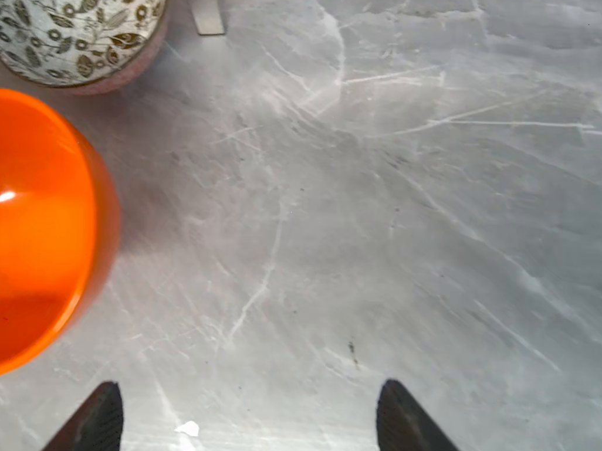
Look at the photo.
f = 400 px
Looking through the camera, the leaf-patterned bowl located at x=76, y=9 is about 285 mm away.
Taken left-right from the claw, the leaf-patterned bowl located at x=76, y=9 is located 128 mm to the left.
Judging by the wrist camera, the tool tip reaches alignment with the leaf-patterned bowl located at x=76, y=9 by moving up.
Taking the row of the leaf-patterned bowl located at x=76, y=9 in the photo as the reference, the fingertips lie below it.
